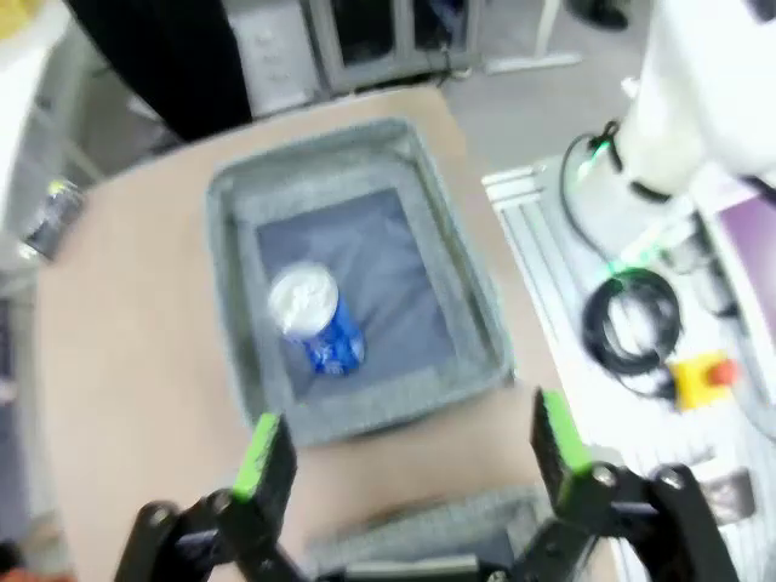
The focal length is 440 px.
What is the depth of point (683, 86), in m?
0.303
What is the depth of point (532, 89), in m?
1.682
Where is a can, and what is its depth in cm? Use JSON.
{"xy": [308, 309], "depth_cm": 30.2}
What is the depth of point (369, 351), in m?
0.419
